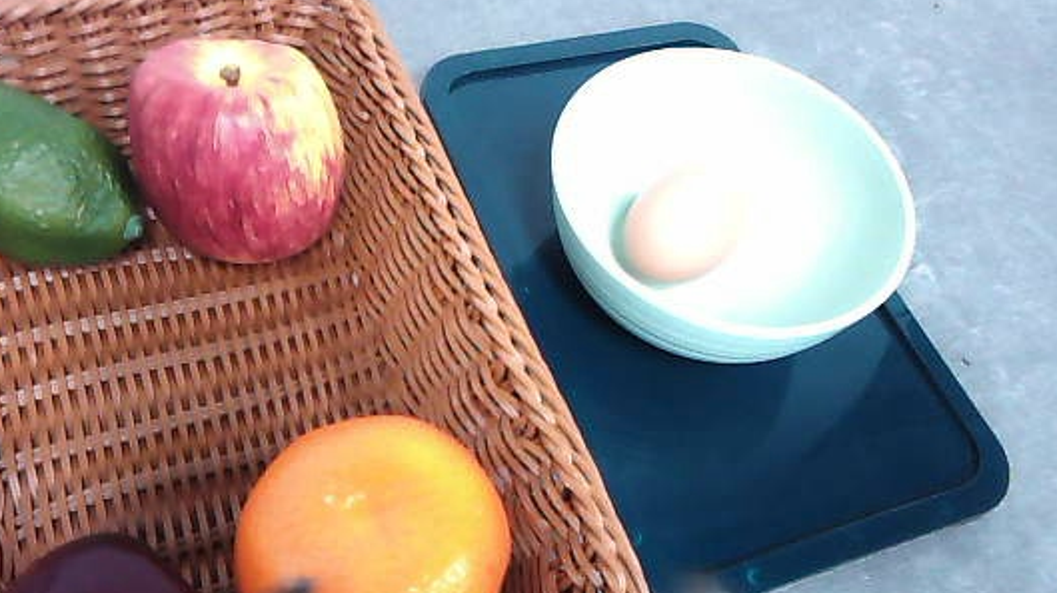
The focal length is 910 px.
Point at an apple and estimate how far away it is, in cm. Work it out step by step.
Location: (234, 122)
Opposite edges: (235, 40), (235, 260)
Size in the image = 260 − 40 = 220 px
True size ≈ 7.4 cm
Depth = focal length × true size ÷ size in the image = 910 × 7.4 ÷ 220 = 30.6 cm
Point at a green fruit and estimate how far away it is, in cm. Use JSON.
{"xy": [16, 174], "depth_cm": 29.0}
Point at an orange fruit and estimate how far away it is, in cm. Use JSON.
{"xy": [376, 508], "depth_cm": 23.9}
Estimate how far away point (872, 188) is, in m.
0.360
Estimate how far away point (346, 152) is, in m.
0.350
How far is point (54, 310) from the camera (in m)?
0.322
